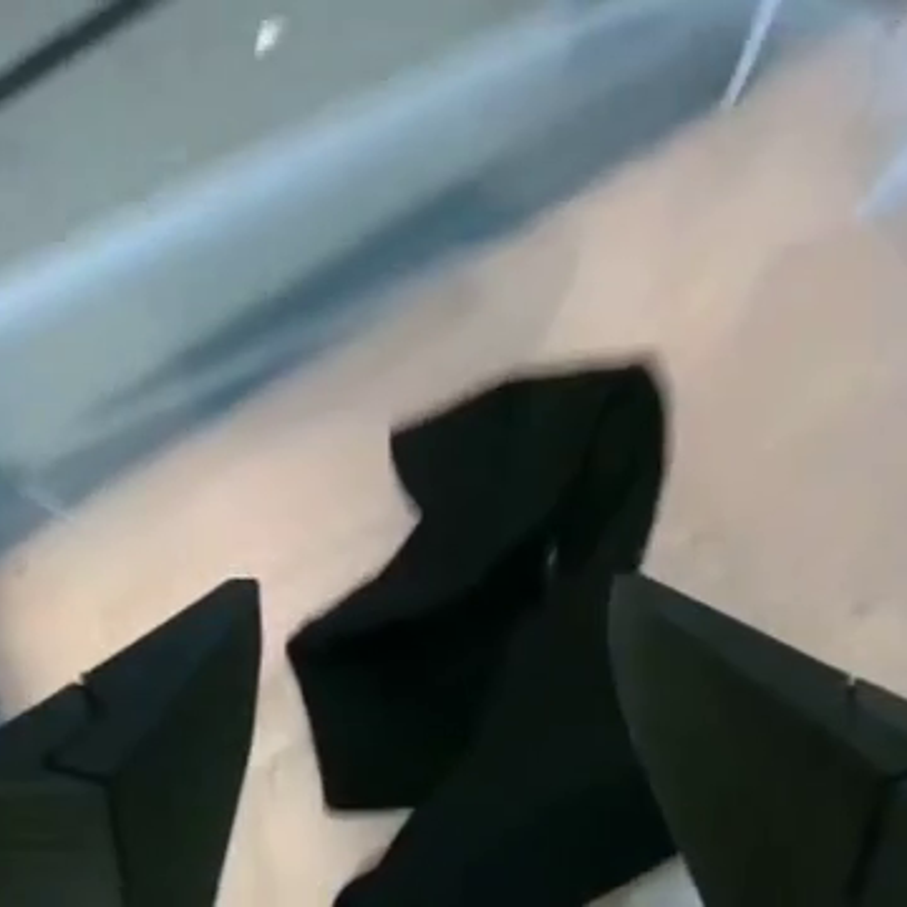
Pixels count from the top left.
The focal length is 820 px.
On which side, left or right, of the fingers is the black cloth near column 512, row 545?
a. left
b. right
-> b. right
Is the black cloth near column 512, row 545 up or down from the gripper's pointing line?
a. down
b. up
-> a. down
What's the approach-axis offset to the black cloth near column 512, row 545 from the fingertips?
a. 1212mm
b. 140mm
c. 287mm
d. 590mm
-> b. 140mm
